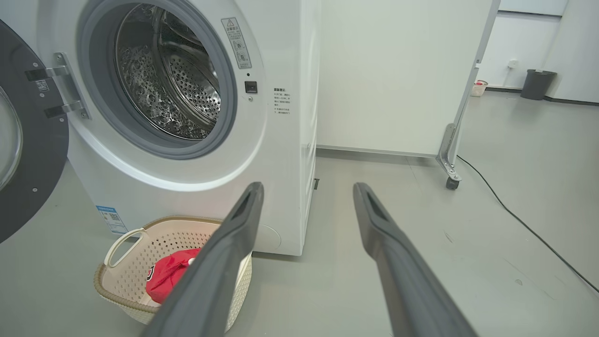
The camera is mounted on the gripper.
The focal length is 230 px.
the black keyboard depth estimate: not in the image
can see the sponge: false
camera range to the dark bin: 266cm
